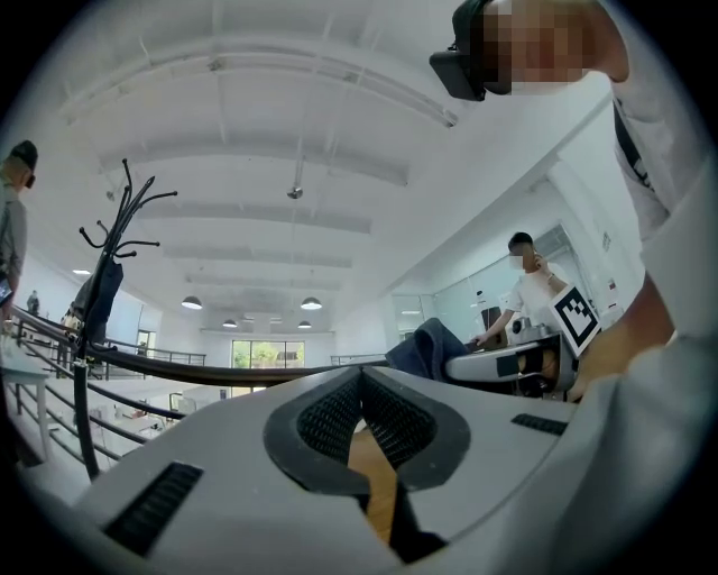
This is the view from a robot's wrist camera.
Query: What depth does the camera see the point at (245, 338) at?
[1] 13.4 ft
[2] 25.1 ft
Result: [2] 25.1 ft
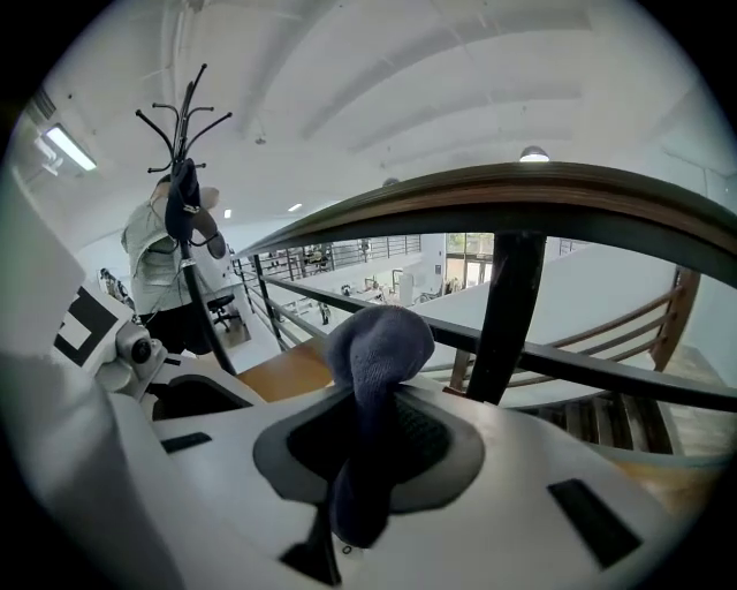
Query: What depth does the camera see the point at (289, 240) at?
[1] 1.1 ft
[2] 1.6 ft
Result: [2] 1.6 ft
